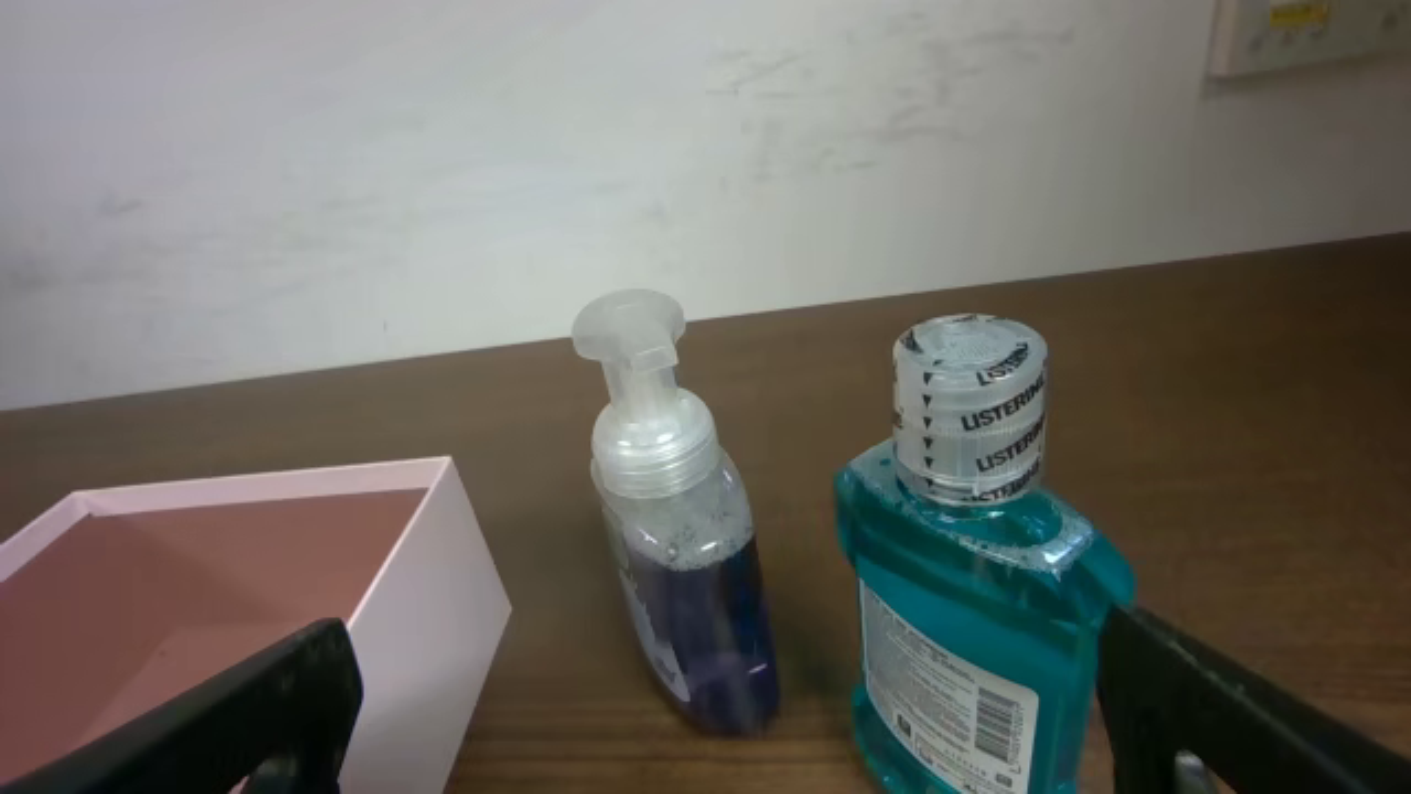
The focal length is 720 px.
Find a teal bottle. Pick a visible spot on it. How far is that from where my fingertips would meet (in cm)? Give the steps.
Where the fingertips would meet: at (697, 657), depth ≈ 9.5 cm
Teal bottle: at (993, 574), depth ≈ 15.6 cm
Forward = object depth - fingertip depth = 15.6 - 9.5 = 6.1 cm
Right of the fingertips ≈ 6.4 cm
Down from the fingertips ≈ 0.4 cm
Total distance = √(forward² + right² + down²) = √(6.1² + 6.4² + 0.4²) = 8.9 cm
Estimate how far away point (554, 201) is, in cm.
59.2
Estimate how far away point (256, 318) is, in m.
0.658
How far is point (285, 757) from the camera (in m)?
0.075
